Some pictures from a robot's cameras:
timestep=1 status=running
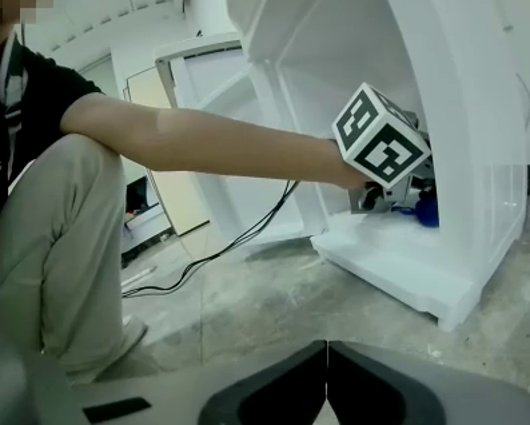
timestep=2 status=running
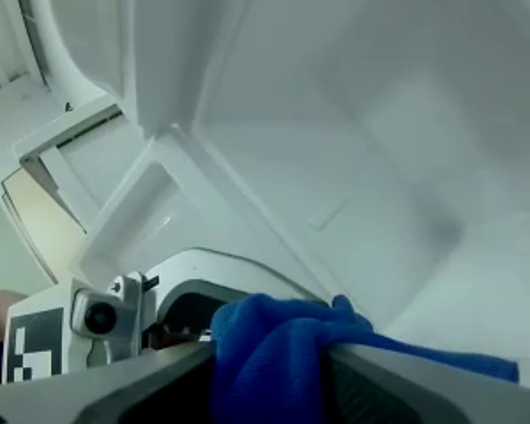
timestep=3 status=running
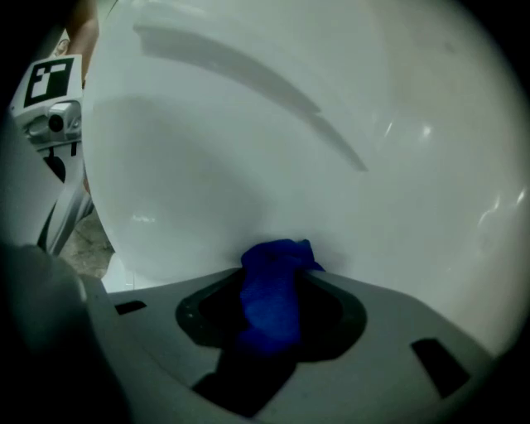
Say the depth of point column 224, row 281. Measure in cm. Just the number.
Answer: 7.4
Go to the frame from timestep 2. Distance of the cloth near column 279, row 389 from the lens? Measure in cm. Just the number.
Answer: 8.8
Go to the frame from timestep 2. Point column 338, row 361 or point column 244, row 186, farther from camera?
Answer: point column 244, row 186
